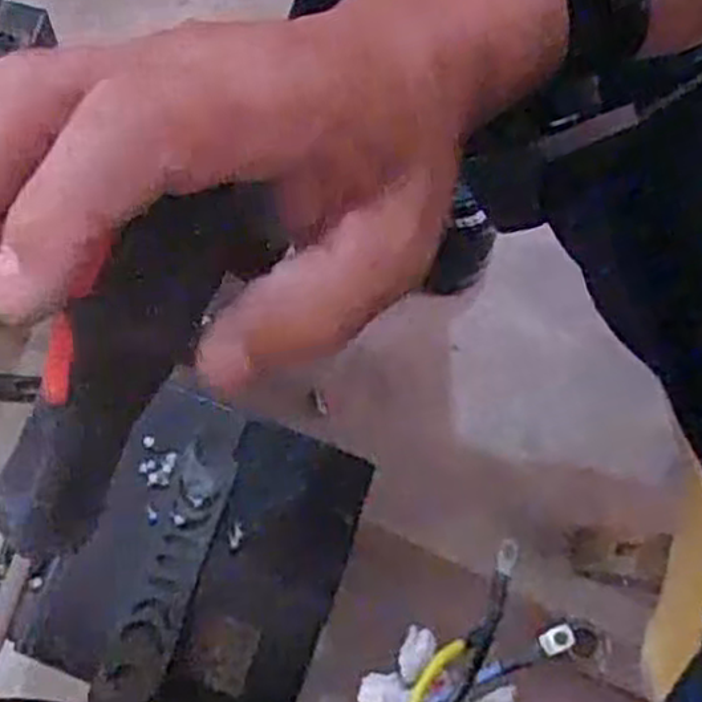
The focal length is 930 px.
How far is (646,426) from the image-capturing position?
807 millimetres

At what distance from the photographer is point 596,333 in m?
0.808

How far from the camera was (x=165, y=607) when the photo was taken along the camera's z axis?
1.625ft

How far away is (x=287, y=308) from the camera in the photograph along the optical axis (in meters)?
0.220

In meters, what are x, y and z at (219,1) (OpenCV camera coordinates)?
(-0.129, -0.345, 0.871)

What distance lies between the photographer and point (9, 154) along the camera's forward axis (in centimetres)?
18.5

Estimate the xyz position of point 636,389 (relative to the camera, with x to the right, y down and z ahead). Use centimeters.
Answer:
(23.2, 2.6, 80.8)

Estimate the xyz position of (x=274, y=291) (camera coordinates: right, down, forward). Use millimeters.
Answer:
(-18, -15, 218)

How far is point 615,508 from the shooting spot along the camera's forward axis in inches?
31.50

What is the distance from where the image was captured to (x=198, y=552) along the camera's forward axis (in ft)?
1.648

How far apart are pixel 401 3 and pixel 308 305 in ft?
0.338

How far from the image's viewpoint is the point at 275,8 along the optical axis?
2.965 feet

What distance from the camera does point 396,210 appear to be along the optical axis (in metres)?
0.226
